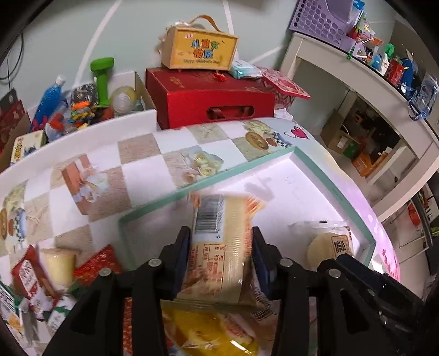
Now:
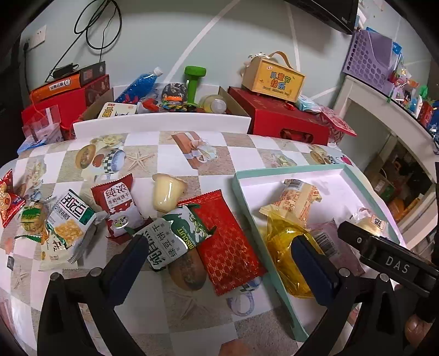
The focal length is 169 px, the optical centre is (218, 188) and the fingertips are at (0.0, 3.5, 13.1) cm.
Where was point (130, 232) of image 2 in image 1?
[46, 318]
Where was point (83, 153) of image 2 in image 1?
[1, 221]
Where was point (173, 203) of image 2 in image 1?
[66, 277]
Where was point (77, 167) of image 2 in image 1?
[1, 239]
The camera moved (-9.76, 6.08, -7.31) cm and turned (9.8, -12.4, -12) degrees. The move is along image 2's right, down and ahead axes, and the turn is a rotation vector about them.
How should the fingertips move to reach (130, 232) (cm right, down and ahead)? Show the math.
In image 1: (46, 318)
Lens distortion: too large to triangulate
Depth ≈ 15.2 cm
Right of the camera ≈ -9.0 cm
Down from the camera ≈ 4.5 cm
Offset = (right, down, depth) − fingertips = (-9.0, 4.5, 15.2) − (0.0, 3.5, 13.1) = (-9.0, 1.0, 2.1) cm
Would closing now pinch that exact spot? no
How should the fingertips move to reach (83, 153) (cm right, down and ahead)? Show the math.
In image 1: (1, 221)
Lens distortion: large, but it mostly cancels out here
With the camera's turn undone = (1, 221) rotated by (-9.8, 12.4, 12) degrees = (70, 207)
Shift in y = 207 − 153 = 54 px
Pixels from centre = 207 − 188 = 19 px
Depth = (focal length × move down − pixels from centre × move ahead) / shift = (169 × 6.08 − 19 × (-7.31)) / 54 = (1027.52 − (-138.89)) / 54 = 1166.41 / 54 = 21.6 cm
Right of the camera ≈ -23.1 cm
Down from the camera ≈ -6.1 cm
Offset = (right, down, depth) − fingertips = (-23.1, -6.1, 21.6) − (0.0, 3.5, 13.1) = (-23.1, -9.6, 8.5) cm
Would closing now pinch that exact spot? no
